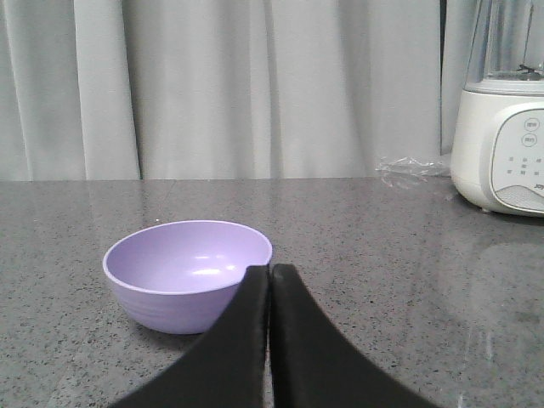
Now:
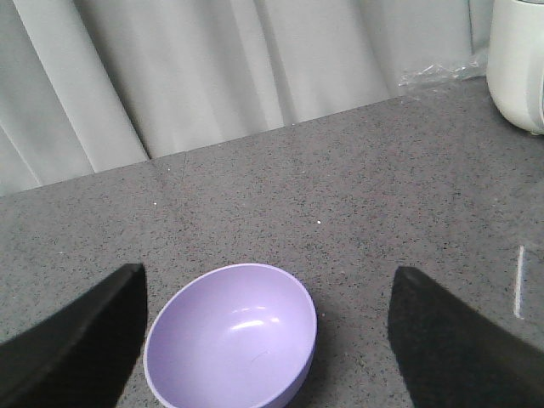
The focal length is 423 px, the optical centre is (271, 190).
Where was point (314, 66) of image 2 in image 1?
[306, 134]
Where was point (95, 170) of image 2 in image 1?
[87, 178]
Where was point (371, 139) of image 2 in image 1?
[345, 196]
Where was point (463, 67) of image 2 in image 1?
[431, 163]
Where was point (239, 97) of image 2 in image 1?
[237, 144]
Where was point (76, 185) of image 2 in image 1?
[65, 185]
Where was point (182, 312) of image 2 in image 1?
[148, 243]
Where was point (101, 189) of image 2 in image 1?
[88, 190]
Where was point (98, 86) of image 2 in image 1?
[119, 101]
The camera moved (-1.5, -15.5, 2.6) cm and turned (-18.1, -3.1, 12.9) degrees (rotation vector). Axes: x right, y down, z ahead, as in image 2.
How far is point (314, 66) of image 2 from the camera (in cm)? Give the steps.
Match in image 1: (306, 134)
Lens distortion: small
Corrected for the turn = (306, 134) rotated by (18.1, 3.1, -12.9) degrees = (303, -23)
Disparity in y = -23 - 66 = -89 px
Pixels from centre = -23 - 190 = -213 px
Depth = (focal length * move down - pixels from centre * move ahead) / disparity = (423 * (-15.5) - (-213) * 2.6) / (-89) = (-6556.5 - (-553.8)) / (-89) = -6002.7 / (-89) = 67.4 cm
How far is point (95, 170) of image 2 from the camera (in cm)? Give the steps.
Match in image 1: (87, 178)
Lens distortion: small
Corrected for the turn = (87, 178) rotated by (18.1, 3.1, -12.9) degrees = (93, 83)
Disparity in y = 83 - 170 = -87 px
Pixels from centre = 83 - 190 = -107 px
Depth = (focal length * move down - pixels from centre * move ahead) / disparity = (423 * (-15.5) - (-107) * 2.6) / (-87) = (-6556.5 - (-278.2)) / (-87) = -6278.3 / (-87) = 72.2 cm
